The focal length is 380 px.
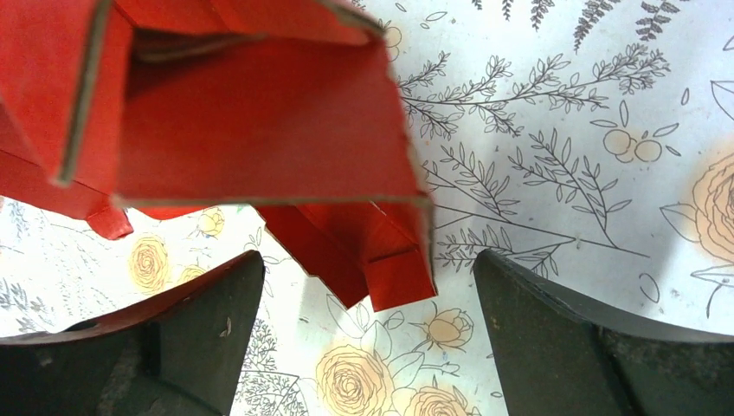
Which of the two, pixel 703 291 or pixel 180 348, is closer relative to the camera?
pixel 180 348

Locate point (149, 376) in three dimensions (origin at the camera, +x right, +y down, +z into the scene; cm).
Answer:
(-4.4, 3.3, 7.4)

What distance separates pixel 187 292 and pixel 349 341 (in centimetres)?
9.7

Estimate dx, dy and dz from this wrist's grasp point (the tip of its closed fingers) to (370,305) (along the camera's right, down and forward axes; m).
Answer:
(0.001, 0.025, 0.024)

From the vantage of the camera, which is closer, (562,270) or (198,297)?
(198,297)

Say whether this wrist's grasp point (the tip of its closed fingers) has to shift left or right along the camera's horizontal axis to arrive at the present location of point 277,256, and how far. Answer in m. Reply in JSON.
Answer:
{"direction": "left", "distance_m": 0.047}

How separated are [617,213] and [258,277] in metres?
0.137

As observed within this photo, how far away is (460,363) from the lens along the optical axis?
0.519ft

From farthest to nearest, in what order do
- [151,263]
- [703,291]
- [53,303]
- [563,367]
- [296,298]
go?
[53,303] > [151,263] > [296,298] > [703,291] > [563,367]

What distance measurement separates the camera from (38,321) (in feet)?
0.879

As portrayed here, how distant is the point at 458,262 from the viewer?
6.28 inches

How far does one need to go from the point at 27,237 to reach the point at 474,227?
1.054 feet

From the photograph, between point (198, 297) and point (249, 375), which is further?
point (249, 375)

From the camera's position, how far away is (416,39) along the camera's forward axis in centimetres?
16.9

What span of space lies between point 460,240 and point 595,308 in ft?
0.247

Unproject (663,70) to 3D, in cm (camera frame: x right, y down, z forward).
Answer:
(10.6, -5.1, 13.4)

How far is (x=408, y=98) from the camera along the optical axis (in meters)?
0.169

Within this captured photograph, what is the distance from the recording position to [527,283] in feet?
0.339

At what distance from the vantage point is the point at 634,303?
13.6 centimetres

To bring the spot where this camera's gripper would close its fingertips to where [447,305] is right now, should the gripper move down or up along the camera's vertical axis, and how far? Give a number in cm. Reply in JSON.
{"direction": "down", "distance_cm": 2.2}

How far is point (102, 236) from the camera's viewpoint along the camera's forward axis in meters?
0.195

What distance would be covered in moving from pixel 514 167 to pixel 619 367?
3.99 inches

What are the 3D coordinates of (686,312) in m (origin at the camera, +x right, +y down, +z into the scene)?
(0.111, 0.035, 0.130)

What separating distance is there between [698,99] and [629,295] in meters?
0.073

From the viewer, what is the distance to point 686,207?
0.429 feet

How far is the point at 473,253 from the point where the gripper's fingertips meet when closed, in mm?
45

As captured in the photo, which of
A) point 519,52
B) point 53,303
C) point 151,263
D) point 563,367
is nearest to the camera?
point 563,367
